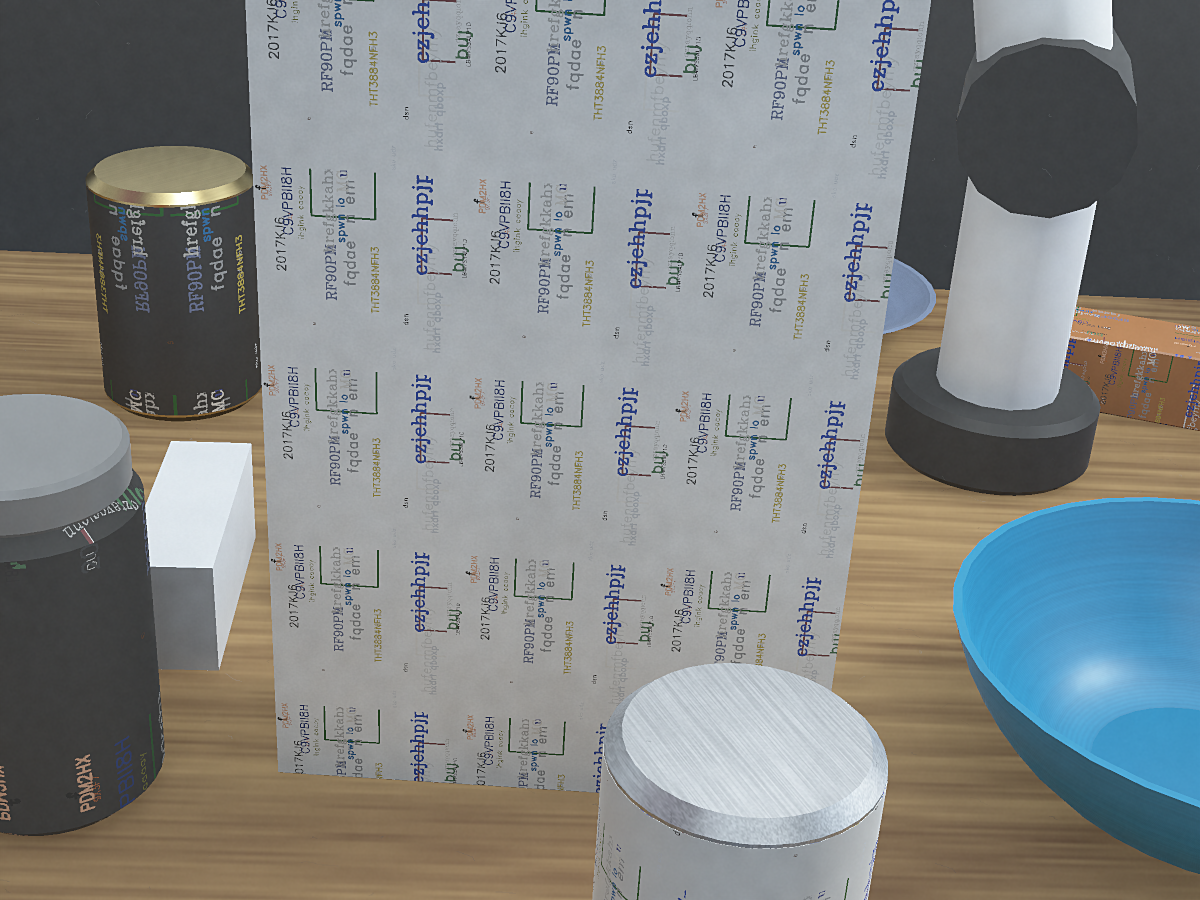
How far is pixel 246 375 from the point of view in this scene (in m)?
0.783

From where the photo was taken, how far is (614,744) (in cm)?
38.7

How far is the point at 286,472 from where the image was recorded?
50.5 centimetres

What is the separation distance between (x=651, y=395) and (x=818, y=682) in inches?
4.48

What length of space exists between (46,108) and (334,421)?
2.014ft

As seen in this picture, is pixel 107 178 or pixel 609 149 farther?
pixel 107 178

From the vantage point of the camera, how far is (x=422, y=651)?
533 millimetres

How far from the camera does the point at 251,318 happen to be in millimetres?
776

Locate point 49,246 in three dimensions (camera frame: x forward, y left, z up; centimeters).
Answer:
(105.9, 34.6, 12.8)

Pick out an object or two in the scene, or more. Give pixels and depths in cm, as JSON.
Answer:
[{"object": "can", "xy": [175, 281], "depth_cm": 74.0}]

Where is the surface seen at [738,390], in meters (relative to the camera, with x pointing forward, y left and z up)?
(0.487, -0.040, 0.017)

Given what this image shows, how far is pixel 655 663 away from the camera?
20.95 inches

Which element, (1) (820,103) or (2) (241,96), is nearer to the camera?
(1) (820,103)

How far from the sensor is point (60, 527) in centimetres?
47.8

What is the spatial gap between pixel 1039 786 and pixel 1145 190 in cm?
59.2

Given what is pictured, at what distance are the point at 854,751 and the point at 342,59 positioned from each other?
0.728 feet

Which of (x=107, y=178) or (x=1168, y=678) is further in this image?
(x=107, y=178)

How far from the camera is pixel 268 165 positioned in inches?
18.12
